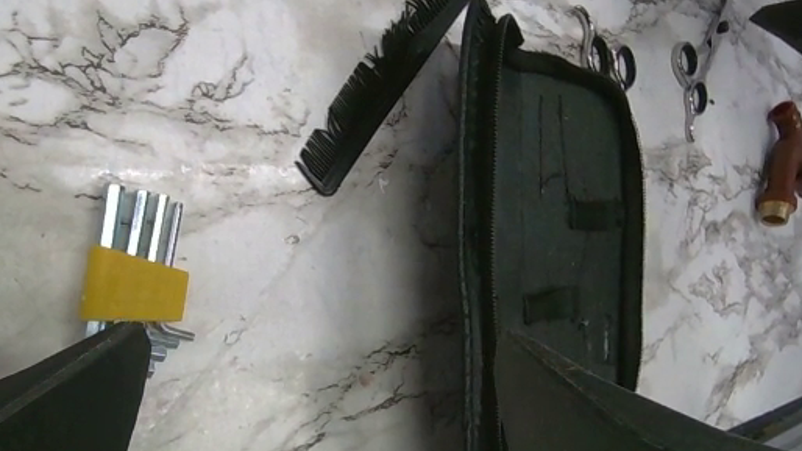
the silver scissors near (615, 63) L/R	Right.
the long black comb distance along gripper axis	15 centimeters.
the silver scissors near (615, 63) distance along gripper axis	25 centimeters.
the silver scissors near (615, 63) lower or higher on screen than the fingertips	Higher.
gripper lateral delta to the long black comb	2 centimeters to the right.
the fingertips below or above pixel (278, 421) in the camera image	Above.
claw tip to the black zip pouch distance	22 centimeters.
